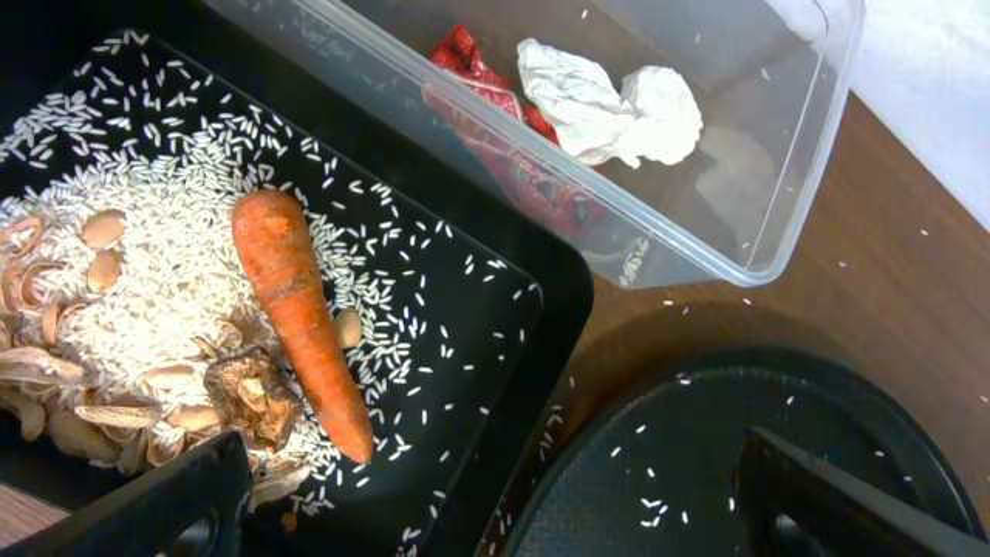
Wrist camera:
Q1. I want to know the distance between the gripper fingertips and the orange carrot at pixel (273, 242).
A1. 15.8 centimetres

